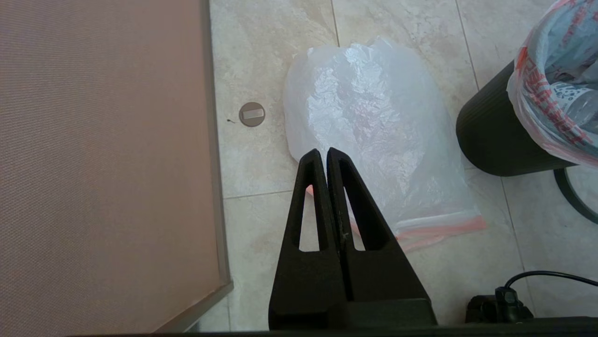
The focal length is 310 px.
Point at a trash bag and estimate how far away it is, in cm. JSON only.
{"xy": [364, 106], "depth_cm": 53.9}
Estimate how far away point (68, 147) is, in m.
0.264
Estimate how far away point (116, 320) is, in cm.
28.9
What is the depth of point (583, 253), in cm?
63.2
